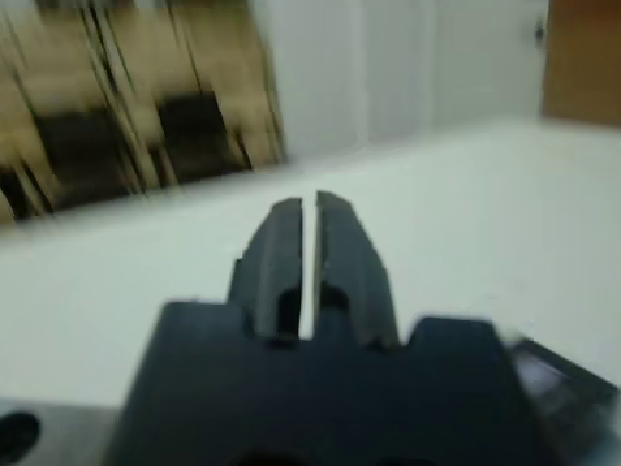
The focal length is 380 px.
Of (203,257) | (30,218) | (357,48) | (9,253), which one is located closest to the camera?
(203,257)

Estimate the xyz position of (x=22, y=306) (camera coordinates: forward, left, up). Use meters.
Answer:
(0.358, 0.274, -0.070)

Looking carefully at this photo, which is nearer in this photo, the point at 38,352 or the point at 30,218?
the point at 38,352

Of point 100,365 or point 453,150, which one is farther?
point 453,150

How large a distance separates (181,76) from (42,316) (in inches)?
97.37

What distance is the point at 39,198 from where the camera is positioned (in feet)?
6.73

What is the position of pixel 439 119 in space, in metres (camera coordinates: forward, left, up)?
(2.578, -0.854, 0.756)

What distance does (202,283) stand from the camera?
0.36 meters

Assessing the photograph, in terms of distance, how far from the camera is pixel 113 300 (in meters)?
0.35

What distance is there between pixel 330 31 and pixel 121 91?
1356mm

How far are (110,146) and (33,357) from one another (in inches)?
89.62

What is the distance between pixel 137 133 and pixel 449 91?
2004mm

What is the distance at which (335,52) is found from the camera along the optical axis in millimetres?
2477

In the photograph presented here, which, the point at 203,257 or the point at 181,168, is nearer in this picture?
the point at 203,257

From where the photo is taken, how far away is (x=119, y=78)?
2.36m

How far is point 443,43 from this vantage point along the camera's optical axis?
241.4 cm

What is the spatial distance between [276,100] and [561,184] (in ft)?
7.43

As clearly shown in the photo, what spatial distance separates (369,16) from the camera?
243.9 cm

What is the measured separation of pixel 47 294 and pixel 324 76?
2.42 meters

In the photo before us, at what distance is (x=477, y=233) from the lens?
39.3 centimetres

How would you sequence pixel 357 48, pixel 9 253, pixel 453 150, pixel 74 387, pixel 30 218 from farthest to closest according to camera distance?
pixel 357 48 → pixel 30 218 → pixel 453 150 → pixel 9 253 → pixel 74 387

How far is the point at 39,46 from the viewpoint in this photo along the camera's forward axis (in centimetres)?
219.9

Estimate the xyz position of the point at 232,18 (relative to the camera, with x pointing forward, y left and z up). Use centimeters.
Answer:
(252.8, 51.2, 140.4)
